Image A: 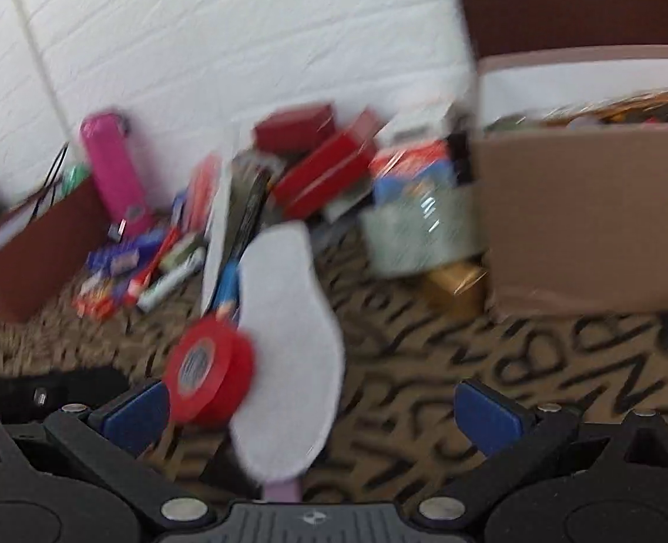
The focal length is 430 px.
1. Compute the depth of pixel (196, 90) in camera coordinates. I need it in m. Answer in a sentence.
The distance from the camera to pixel (196, 90) is 0.543 m.
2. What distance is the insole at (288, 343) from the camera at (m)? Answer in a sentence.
The camera is separated from the insole at (288, 343) by 0.264 m.
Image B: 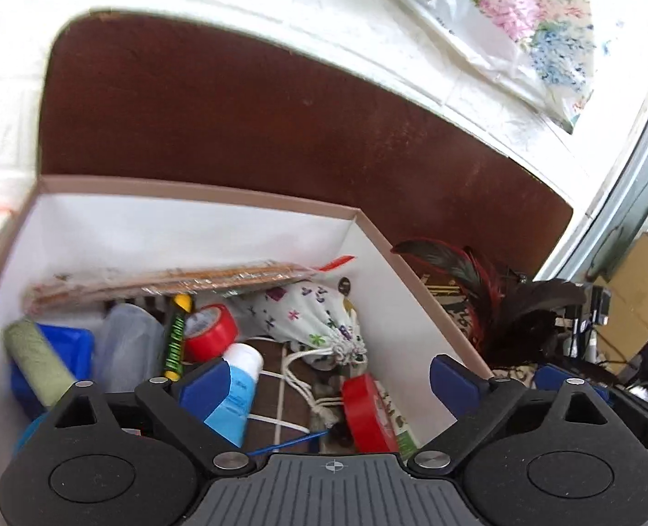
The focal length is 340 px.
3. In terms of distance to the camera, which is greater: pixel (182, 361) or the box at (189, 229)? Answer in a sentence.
Ranking pixel (182, 361) and the box at (189, 229) by depth, the farther comes out as the box at (189, 229).
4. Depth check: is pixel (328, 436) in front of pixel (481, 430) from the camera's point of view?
no
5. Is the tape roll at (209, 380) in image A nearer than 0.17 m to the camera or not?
no
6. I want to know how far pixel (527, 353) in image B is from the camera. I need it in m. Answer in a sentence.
The distance from the camera to pixel (527, 353) in image B is 0.260 m.
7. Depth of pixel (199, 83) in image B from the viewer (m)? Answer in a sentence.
Pixel (199, 83) in image B sits 0.218 m from the camera.
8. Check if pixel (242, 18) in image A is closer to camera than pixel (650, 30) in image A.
no
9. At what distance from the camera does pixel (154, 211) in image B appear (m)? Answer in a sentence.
From where the picture was taken, pixel (154, 211) in image B is about 0.256 m away.
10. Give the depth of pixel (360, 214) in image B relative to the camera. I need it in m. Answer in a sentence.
Seen from the camera, pixel (360, 214) in image B lies at a depth of 0.343 m.
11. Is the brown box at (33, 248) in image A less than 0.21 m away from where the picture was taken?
no
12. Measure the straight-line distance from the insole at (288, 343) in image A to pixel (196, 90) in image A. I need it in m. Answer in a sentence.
From the insole at (288, 343) in image A to pixel (196, 90) in image A it is 0.432 m.
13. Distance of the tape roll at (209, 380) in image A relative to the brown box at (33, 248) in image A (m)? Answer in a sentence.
The brown box at (33, 248) in image A and the tape roll at (209, 380) in image A are 0.436 m apart.
